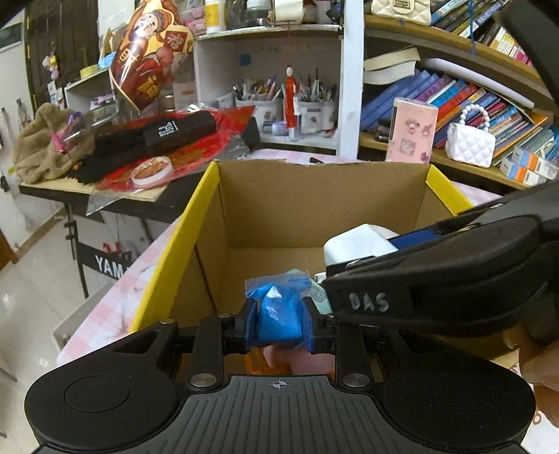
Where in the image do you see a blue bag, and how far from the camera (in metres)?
[280, 320], 0.129 metres

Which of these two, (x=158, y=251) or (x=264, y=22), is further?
(x=264, y=22)

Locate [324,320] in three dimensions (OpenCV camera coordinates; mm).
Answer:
(18, 33, 102)

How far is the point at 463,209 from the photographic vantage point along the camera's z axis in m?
0.191

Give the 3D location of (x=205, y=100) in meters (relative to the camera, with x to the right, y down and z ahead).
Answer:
(-0.216, -0.400, 0.643)

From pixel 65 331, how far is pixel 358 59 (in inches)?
55.97

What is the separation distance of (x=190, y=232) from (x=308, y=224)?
148 mm

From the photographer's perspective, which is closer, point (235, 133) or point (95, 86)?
point (235, 133)

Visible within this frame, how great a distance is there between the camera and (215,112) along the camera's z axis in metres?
0.576

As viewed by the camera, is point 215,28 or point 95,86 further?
point 95,86

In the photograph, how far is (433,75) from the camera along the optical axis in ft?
1.432

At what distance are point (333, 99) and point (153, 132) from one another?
1.605 ft

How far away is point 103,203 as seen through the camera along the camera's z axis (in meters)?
0.414

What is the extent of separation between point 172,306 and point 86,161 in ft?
2.170

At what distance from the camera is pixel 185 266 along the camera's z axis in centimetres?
16.2

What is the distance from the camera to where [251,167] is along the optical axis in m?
0.251

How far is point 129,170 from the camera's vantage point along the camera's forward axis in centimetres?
46.4

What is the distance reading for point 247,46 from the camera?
696 millimetres
